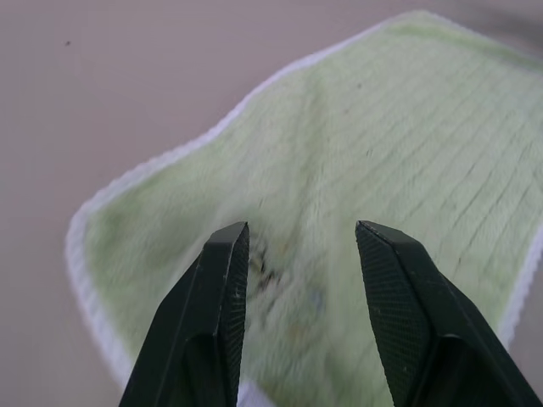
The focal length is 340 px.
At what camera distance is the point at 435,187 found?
0.588 ft

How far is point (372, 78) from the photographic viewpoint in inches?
8.73

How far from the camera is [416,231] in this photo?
16.4 centimetres

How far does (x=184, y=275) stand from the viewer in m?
0.07

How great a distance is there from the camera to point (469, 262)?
163 millimetres

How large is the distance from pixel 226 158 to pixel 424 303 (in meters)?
0.12

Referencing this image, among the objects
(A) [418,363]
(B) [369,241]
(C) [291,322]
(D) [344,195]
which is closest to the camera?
(A) [418,363]

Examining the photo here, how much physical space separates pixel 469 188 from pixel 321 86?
10.4 cm

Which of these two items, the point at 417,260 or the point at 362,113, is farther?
the point at 362,113

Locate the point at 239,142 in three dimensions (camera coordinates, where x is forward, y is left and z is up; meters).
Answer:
(0.169, 0.016, 0.032)

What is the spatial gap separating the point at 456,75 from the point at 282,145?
0.537ft

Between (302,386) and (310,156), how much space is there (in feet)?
0.34

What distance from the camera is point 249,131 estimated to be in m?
0.17

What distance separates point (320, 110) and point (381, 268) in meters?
0.13

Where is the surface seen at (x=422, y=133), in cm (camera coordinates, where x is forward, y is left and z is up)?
(20.1, -9.1, 4.3)

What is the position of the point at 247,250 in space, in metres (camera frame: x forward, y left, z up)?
(0.100, 0.007, -0.014)

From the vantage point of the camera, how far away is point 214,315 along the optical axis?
0.06 metres

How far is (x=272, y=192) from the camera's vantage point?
0.15 meters

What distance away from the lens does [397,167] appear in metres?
0.18

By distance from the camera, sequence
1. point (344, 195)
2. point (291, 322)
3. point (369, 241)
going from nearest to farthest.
point (369, 241) → point (291, 322) → point (344, 195)

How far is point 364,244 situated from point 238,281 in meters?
0.04

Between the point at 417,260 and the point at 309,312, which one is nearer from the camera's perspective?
the point at 417,260

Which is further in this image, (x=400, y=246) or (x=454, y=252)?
(x=454, y=252)
